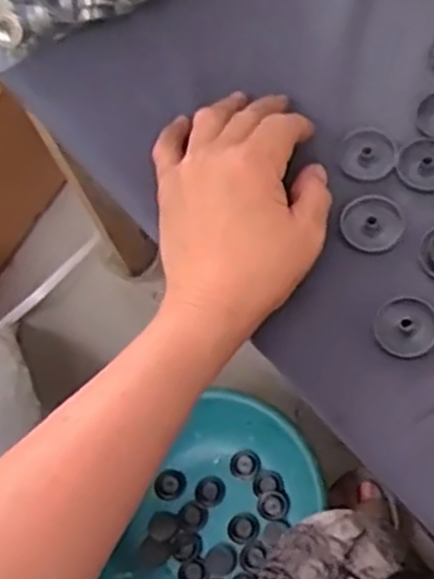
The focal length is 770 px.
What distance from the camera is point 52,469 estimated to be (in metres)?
0.317

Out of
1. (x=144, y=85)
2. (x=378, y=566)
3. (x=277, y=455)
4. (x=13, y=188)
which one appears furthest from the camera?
(x=13, y=188)

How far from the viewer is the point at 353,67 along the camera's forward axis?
1.562 feet

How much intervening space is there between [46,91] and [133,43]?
6.3 cm

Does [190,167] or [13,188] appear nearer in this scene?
[190,167]

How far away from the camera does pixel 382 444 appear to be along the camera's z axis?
37.0 cm

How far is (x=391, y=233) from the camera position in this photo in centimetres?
42.2

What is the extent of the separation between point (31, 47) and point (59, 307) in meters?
0.525

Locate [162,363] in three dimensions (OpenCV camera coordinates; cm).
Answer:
(-2.4, 3.5, 35.7)

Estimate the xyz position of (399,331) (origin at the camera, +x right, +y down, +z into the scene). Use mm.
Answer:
(95, 22, 393)

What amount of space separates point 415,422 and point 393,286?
0.076 m

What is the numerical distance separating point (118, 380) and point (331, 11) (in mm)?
281

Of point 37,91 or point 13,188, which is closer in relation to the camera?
point 37,91

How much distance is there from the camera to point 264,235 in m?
0.386

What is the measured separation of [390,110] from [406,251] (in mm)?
93

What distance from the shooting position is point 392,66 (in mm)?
469

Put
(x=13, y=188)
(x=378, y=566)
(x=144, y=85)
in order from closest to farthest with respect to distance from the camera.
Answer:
(x=378, y=566) < (x=144, y=85) < (x=13, y=188)

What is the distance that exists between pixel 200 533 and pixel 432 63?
0.567 meters

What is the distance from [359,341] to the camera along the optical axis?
396 mm

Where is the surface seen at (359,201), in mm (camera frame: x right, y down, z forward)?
(80, -48, 431)

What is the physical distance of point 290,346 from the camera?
15.76 inches

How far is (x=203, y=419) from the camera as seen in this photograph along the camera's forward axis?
2.918ft

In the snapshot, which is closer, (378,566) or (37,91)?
(378,566)
